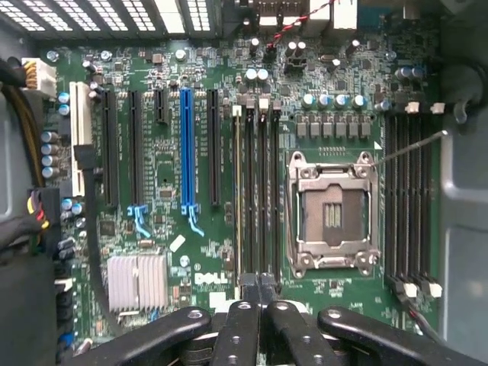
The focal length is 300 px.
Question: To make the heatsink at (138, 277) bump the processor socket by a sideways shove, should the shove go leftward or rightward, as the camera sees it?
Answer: rightward

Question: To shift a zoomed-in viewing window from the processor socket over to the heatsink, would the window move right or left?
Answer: left

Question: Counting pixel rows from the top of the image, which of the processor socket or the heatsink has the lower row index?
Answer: the processor socket

